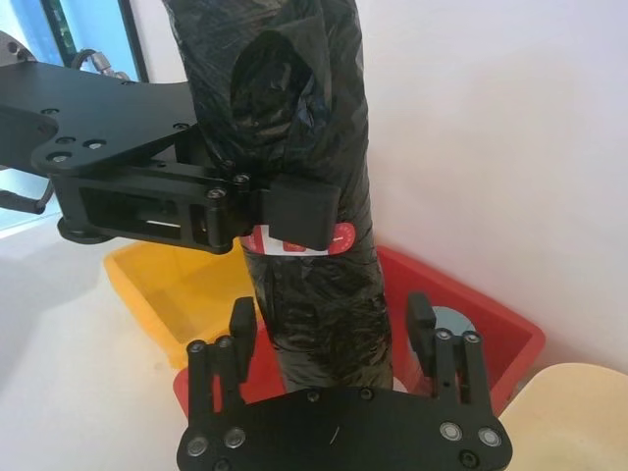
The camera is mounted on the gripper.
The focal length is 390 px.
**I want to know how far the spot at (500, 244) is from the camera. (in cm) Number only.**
32.1

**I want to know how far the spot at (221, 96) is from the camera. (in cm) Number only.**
9.8

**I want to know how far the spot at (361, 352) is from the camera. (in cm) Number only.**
14.7

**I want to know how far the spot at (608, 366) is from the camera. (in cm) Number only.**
28.8

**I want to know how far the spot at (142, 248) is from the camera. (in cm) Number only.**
42.3

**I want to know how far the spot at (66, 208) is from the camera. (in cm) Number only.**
10.4

